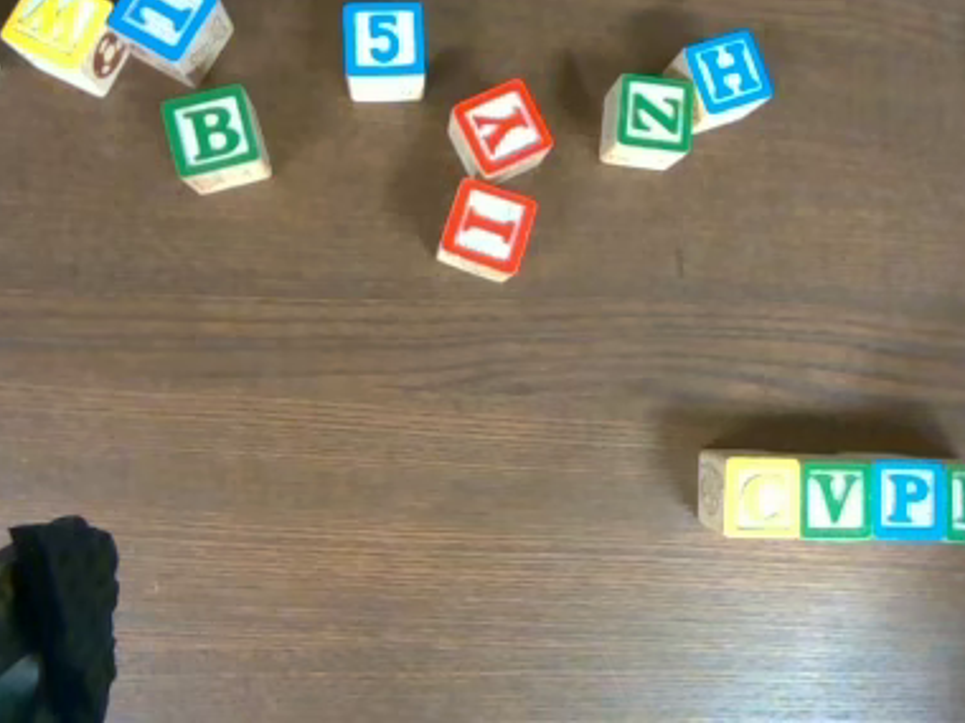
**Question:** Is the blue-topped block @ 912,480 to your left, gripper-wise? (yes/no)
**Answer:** no

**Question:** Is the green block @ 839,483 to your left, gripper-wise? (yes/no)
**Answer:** no

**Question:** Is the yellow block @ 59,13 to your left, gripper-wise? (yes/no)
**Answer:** yes

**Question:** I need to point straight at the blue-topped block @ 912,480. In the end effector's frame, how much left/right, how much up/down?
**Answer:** It's 15.5cm right and 14.5cm down.

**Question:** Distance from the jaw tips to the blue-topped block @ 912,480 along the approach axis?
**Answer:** 18.3cm.

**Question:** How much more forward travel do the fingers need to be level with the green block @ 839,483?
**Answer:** The green block @ 839,483 is 17.9cm ahead.

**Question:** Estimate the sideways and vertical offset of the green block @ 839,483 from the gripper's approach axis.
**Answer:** The gripper should go 12.4cm right and 14.3cm down.

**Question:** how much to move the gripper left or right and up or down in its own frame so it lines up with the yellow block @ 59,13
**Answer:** Move the gripper 16.9cm left and 2.4cm up.

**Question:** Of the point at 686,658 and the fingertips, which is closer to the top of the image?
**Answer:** The fingertips are nearer the top of the image than the point at 686,658.

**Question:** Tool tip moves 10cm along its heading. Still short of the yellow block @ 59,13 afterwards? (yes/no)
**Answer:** yes

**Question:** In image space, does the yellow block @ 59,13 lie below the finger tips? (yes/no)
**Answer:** No.

